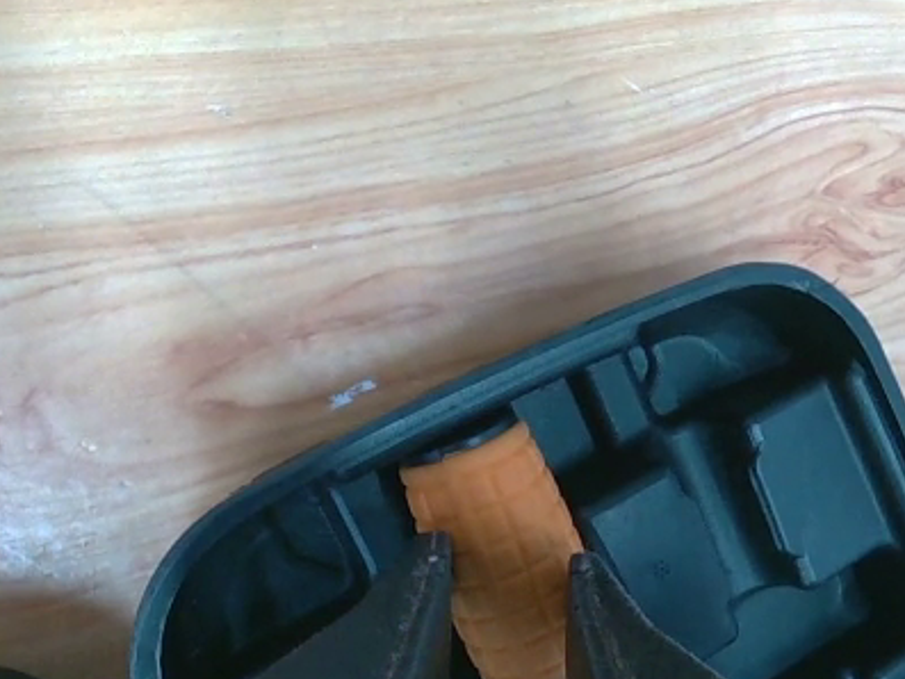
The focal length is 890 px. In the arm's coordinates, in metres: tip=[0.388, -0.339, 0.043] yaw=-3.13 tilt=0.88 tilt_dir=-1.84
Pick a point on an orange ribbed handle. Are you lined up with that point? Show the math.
Orange ribbed handle: at (491, 495)
Spot straight below the gripper: (508, 567)
Offset right in the image ≈ -0.004 m
Offset up in the image ≈ 0.012 m
Image right, in the arm's axes = (cos(yaw), sin(yaw)) = (cos(-3.13), sin(-3.13)) = (-1.000, -0.012)
Image up, in the arm's axes = (-sin(yaw), cos(yaw)) = (0.012, -1.000)
Move = offset right · image right + offset up · image up = -0.004 · (-1.000, -0.012) + 0.012 · (0.012, -1.000) = (0.004, -0.012) m
Target = tip + move = (0.388, -0.339) + (0.004, -0.012) = (0.392, -0.351) m
Length of the move = √(0.004² + (-0.012)²) = 0.013 m
Lined up (within 0.02 m)? 0.013 < 0.02, so yes
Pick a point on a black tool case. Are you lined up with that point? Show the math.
Black tool case: at (723, 427)
Spot straight below the gripper: (508, 567)
Offset right in the image ≈ 0.046 m
Offset up in the image ≈ 0.024 m
Image right, in the arm's axes = (cos(yaw), sin(yaw)) = (cos(-3.13), sin(-3.13)) = (-1.000, -0.012)
Image up, in the arm's axes = (-sin(yaw), cos(yaw)) = (0.012, -1.000)
Move = offset right · image right + offset up · image up = 0.046 · (-1.000, -0.012) + 0.024 · (0.012, -1.000) = (-0.046, -0.025) m
Target = tip + move = (0.388, -0.339) + (-0.046, -0.025) = (0.342, -0.364) m
Length of the move = √((-0.046)² + (-0.025)²) = 0.052 m
Lined up (within 0.02 m)? 0.052 ≥ 0.02, so no
